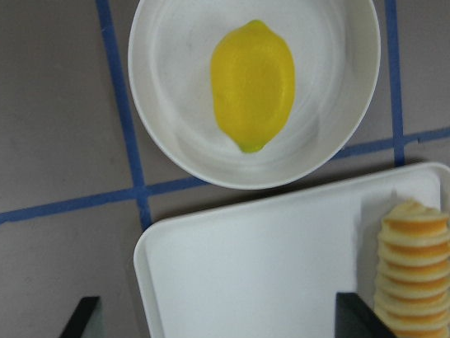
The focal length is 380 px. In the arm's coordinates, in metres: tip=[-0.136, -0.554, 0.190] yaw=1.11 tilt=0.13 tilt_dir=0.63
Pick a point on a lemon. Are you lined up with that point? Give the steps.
Lemon: at (253, 77)
Going straight down, the gripper lands at: (179, 199)
Error right in the picture: about 0.045 m
Error up in the picture: about 0.099 m
Picture right, in the arm's axes = (cos(yaw), sin(yaw)) = (cos(1.11), sin(1.11)) = (0.445, 0.896)
Picture up, in the arm's axes = (-sin(yaw), cos(yaw)) = (-0.896, 0.445)
Move = error right * picture right + error up * picture up = 0.045 * (0.445, 0.896) + 0.099 * (-0.896, 0.445) = (-0.069, 0.084) m
Goal = tip + move = (-0.136, -0.554) + (-0.069, 0.084) = (-0.205, -0.470) m
Length of the move = sqrt((-0.069)^2 + 0.084^2) = 0.109 m
Lined up (within 0.02 m)? 0.109 >= 0.02, so no
